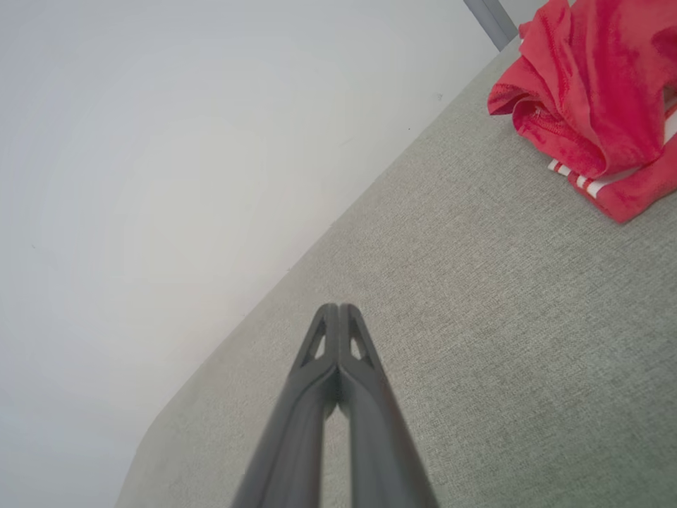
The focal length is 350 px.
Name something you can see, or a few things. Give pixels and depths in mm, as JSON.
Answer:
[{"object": "crumpled red garment", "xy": [625, 92], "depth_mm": 162}]

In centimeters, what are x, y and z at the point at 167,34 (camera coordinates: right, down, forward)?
(-22.1, -28.4, 43.8)

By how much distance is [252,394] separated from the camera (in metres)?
0.344

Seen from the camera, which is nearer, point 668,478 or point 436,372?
point 668,478

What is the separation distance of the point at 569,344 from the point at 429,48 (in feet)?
1.611

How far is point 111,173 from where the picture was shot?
52.2cm

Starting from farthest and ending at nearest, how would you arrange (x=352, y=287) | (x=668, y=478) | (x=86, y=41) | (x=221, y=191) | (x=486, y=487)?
(x=221, y=191) → (x=86, y=41) → (x=352, y=287) → (x=486, y=487) → (x=668, y=478)

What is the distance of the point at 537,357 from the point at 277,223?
0.507 meters

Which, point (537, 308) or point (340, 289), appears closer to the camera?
point (537, 308)

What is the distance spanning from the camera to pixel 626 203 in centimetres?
15.7

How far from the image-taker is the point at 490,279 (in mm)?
198

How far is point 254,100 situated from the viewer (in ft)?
1.667

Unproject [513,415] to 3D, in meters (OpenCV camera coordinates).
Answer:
(0.078, 0.073, 0.155)

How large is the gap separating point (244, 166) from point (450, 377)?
1.550 ft

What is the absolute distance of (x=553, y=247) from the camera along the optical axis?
0.593 ft

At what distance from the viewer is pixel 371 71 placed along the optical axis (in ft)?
1.685

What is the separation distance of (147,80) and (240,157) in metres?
0.160

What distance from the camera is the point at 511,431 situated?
0.152 meters
